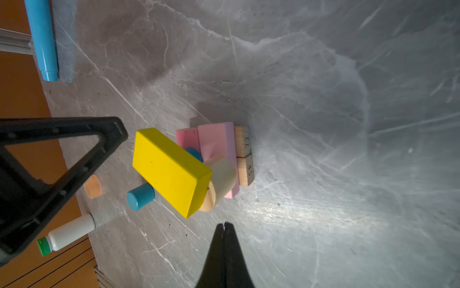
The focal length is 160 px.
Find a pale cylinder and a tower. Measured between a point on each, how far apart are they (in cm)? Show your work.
Pale cylinder: pixel (223, 178), depth ≈ 11.8 cm
Tower: pixel (171, 169), depth ≈ 10.1 cm
Gap across the image ≈ 3.3 cm
Depth gap = 11.8 − 10.1 = 1.7 cm
Distance = √(gap across the image² + depth gap²) = √(3.3² + 1.7²) = 3.7 cm
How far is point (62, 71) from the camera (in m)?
0.378
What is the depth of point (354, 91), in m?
0.104
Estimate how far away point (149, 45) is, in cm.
20.0
